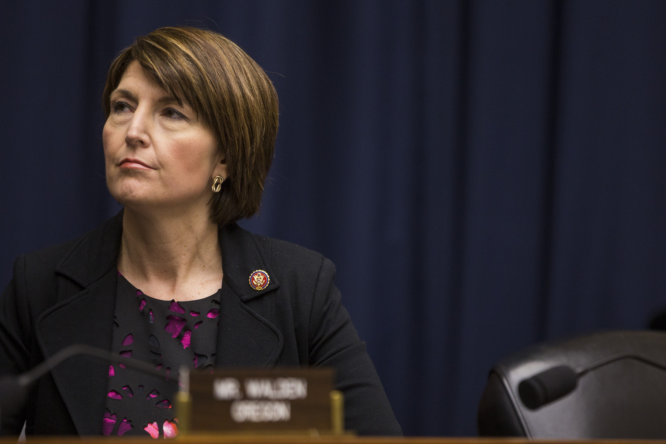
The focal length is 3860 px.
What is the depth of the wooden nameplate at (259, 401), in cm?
389.5
